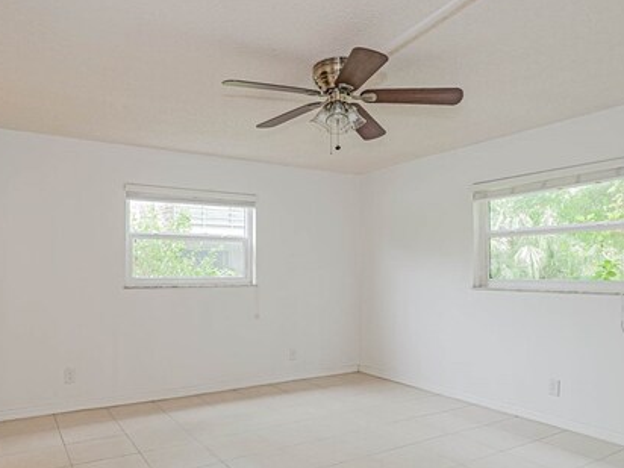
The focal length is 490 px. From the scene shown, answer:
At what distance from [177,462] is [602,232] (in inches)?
127

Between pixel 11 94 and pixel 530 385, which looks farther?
pixel 530 385

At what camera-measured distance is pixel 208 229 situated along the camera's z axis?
467 cm

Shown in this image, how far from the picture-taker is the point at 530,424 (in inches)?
142

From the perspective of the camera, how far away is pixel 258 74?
277cm

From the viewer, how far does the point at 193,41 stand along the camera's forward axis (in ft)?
7.81

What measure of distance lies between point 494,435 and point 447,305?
1.34 metres

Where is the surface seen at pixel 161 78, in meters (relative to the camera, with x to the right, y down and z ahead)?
(-0.85, -0.87, 2.80)

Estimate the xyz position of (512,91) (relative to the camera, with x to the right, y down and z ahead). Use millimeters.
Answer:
(1209, -850, 3101)

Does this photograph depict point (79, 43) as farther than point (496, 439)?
No

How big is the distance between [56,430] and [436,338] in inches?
128

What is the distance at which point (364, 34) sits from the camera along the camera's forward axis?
232 centimetres

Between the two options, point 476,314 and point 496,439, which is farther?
point 476,314

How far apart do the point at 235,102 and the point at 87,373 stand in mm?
2528

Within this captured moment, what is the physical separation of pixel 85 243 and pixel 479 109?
10.5 ft

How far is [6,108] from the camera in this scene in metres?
3.28

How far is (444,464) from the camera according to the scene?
2.85 meters

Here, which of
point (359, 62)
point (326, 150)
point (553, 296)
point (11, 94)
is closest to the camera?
point (359, 62)

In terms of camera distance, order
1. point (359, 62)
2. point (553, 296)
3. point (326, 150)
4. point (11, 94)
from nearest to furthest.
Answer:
point (359, 62), point (11, 94), point (553, 296), point (326, 150)

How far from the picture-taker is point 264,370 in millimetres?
4817

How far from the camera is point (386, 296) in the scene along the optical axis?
5.15 metres

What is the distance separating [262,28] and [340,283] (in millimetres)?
3535

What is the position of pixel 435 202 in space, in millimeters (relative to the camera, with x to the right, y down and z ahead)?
(1145, -283, 4664)
